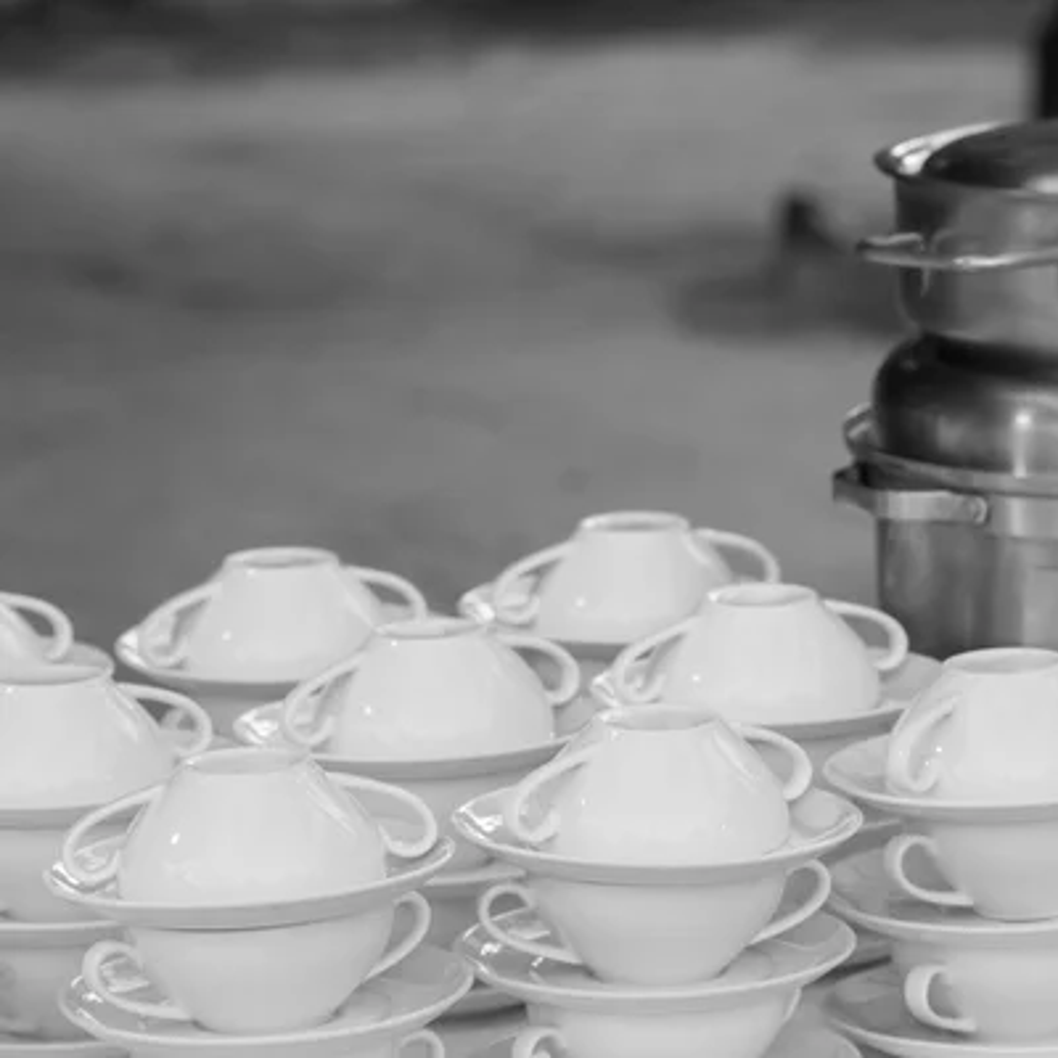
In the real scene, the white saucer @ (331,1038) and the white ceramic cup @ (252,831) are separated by 0.09 m, point to point.
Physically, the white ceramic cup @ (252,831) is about 0.15 m in length.
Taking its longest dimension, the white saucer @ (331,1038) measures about 0.16 m.
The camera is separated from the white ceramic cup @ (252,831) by 1.78 m.
